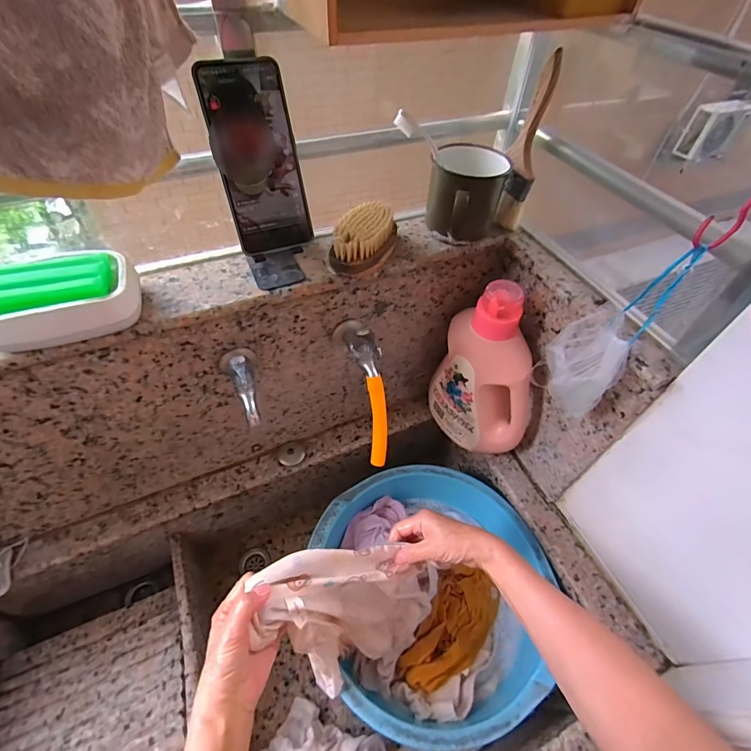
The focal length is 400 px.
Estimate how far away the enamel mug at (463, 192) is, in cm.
50.5
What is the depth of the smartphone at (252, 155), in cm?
38.9
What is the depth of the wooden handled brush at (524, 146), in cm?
50.0
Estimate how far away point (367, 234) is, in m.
0.463
